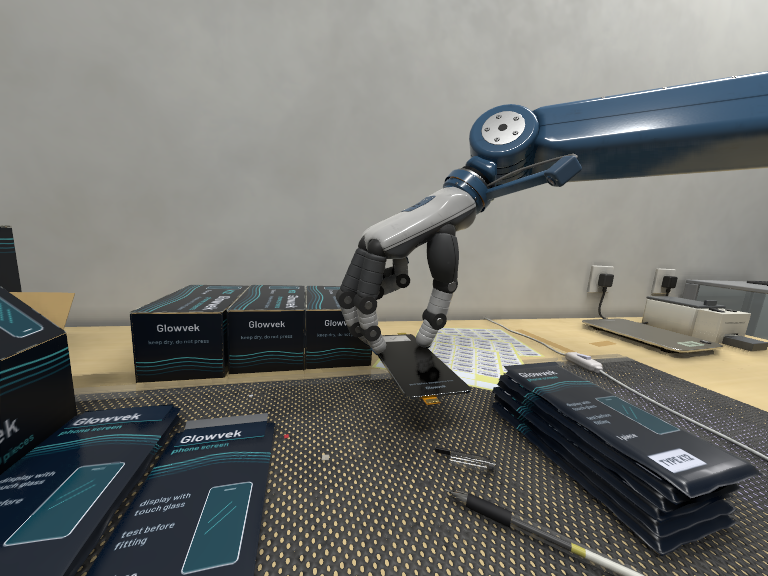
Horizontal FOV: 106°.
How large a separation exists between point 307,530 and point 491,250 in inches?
28.64

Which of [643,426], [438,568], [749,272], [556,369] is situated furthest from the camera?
[749,272]

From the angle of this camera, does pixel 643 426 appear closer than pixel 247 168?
Yes

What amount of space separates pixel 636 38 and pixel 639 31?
19 millimetres

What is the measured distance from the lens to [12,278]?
0.378 m

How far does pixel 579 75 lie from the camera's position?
2.483ft

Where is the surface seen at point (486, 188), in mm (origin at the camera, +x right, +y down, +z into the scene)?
(125, -121, 352)

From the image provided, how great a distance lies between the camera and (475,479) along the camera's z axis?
0.256 metres

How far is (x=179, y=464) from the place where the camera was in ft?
0.800

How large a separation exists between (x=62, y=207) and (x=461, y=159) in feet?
2.681

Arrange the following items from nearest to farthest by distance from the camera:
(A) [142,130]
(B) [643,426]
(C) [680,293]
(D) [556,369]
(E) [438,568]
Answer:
(E) [438,568], (B) [643,426], (D) [556,369], (A) [142,130], (C) [680,293]

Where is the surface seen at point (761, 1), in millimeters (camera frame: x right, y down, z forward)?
(1136, -862, 872)

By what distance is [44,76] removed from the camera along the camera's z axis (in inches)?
19.34

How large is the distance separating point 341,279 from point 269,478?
481 millimetres

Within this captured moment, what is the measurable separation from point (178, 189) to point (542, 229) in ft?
2.904

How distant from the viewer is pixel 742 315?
712 millimetres

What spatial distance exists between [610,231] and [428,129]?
0.650 m

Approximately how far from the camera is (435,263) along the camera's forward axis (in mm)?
343

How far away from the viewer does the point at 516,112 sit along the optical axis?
1.136 feet

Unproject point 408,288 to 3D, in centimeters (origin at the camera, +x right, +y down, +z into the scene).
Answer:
(6.3, 0.1, 74.0)

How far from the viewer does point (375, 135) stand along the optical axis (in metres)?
0.650

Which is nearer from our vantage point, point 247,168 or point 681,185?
point 247,168

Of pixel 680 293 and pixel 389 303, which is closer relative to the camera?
pixel 389 303
